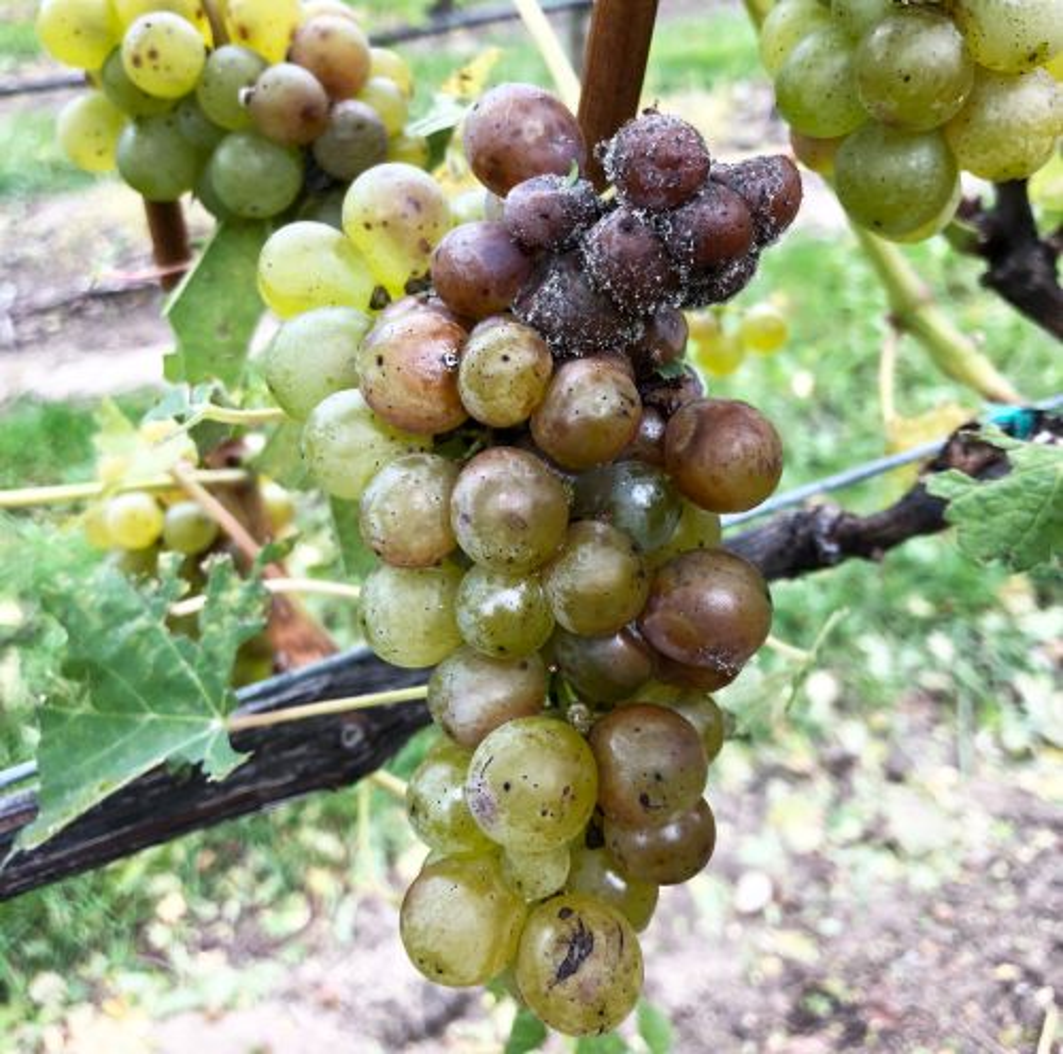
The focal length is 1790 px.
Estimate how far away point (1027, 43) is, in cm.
20.9
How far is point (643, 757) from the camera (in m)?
0.198
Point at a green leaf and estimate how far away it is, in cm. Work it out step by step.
Location: (137, 685)
Opposite edges: (26, 848), (220, 562)
Span in the image = √((220 − 26)² + (848 − 562)²) = 346 px
Real span ≈ 4.8 cm
Depth = focal length × real span ÷ span in the image = 1790 × 4.8 ÷ 346 = 24.8 cm
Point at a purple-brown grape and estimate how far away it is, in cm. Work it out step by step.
Location: (521, 137)
Opposite edges: (464, 139), (581, 134)
Span in the image = √((581 − 464)² + (139 − 134)²) = 117 px
Real span ≈ 1.3 cm
Depth = focal length × real span ÷ span in the image = 1790 × 1.3 ÷ 117 = 19.9 cm
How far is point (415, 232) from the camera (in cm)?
22.2
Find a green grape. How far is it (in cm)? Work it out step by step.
Location: (579, 965)
Opposite edges: (562, 895), (598, 1033)
Span in the image = √((598 − 562)² + (1033 − 895)²) = 143 px
Real span ≈ 1.6 cm
Depth = focal length × real span ÷ span in the image = 1790 × 1.6 ÷ 143 = 20.0 cm
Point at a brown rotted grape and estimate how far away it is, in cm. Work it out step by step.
Location: (706, 610)
Opposite edges: (645, 608), (770, 613)
Span in the image = √((770 − 645)² + (613 − 608)²) = 125 px
Real span ≈ 1.4 cm
Depth = focal length × real span ÷ span in the image = 1790 × 1.4 ÷ 125 = 20.0 cm
